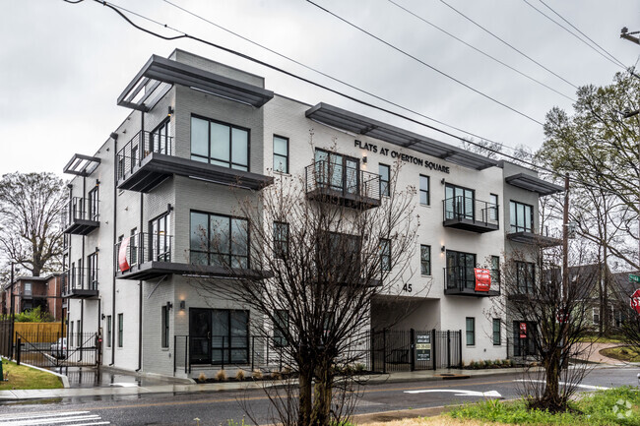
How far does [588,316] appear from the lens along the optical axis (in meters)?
13.8

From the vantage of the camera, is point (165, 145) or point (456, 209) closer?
point (165, 145)

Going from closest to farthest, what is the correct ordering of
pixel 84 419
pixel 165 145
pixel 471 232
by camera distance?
pixel 84 419
pixel 165 145
pixel 471 232

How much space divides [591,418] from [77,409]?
1081 centimetres

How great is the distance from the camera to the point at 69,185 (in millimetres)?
39625

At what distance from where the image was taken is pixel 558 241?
58.7 ft

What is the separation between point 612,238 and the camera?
157 feet

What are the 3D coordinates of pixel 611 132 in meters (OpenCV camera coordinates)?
(16.47, -4.56, 33.66)

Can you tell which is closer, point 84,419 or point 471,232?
point 84,419

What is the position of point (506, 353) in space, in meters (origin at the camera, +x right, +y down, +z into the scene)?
(10.73, 8.10, 34.31)

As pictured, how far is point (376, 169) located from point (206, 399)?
16.0 metres

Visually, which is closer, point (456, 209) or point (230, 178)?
point (230, 178)

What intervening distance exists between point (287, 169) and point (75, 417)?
15018mm

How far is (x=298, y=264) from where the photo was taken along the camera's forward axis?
718 centimetres

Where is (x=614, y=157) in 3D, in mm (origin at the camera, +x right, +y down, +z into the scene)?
(16994, -3177, 34375)

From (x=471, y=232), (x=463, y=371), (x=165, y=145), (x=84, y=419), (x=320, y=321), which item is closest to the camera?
(x=320, y=321)

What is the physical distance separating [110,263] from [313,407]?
25246 millimetres

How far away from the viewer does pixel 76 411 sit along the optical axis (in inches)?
522

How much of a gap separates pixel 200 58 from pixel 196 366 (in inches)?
474

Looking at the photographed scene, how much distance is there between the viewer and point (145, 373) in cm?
2430

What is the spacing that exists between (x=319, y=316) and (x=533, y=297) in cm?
743

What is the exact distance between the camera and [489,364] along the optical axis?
105ft

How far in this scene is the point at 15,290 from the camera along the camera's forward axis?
60.7 meters
